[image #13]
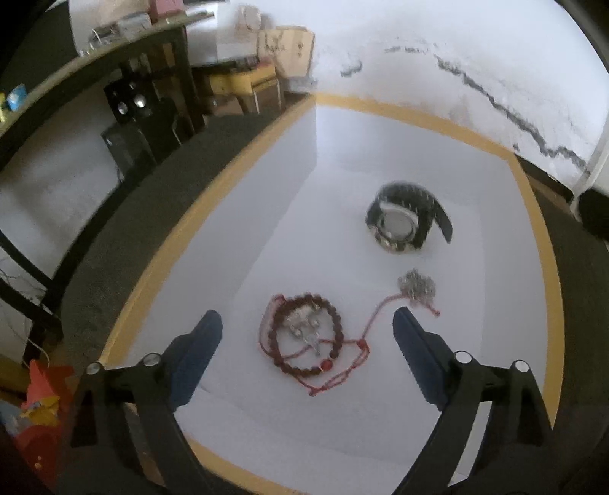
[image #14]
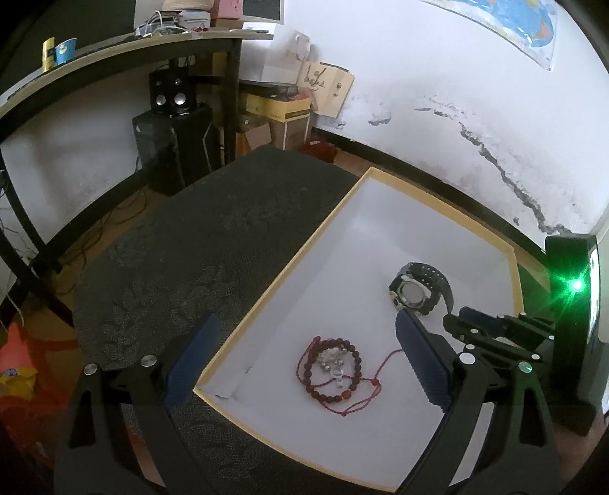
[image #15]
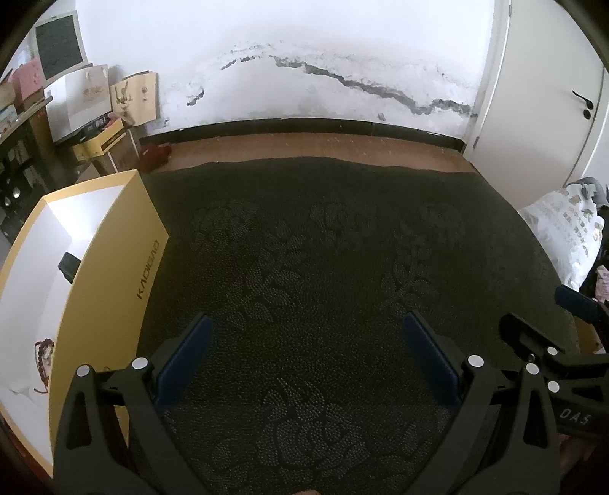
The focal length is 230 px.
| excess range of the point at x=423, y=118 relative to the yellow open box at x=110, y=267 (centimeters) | 118.1 |
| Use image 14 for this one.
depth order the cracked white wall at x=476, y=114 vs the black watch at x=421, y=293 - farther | cracked white wall |
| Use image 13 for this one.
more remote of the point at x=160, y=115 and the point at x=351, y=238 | point at x=160, y=115 |
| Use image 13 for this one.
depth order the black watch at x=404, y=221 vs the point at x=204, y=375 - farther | black watch at x=404, y=221 |
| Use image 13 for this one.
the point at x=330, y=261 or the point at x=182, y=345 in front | point at x=182, y=345 |
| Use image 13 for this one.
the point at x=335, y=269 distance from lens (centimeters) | 21.9 |
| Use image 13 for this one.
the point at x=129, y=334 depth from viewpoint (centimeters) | 9.1 |
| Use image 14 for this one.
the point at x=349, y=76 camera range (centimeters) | 115.4 |
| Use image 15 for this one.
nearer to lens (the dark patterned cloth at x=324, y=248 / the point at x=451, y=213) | dark patterned cloth at x=324, y=248 |
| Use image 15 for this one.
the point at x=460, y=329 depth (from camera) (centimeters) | 20.6 |
